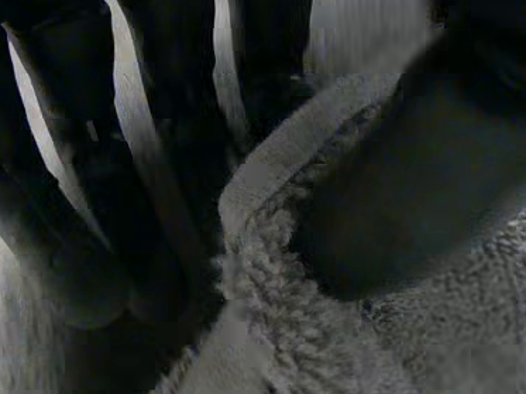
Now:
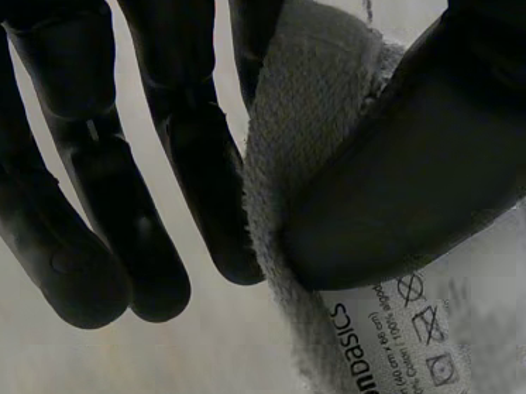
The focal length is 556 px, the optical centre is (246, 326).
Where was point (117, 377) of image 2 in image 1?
out of view
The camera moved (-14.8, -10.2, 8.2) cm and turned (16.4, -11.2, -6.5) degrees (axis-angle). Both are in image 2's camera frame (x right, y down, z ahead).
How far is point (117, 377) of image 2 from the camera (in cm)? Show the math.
Match in image 1: out of view, so can't triangulate
Depth ~ 56.7 cm
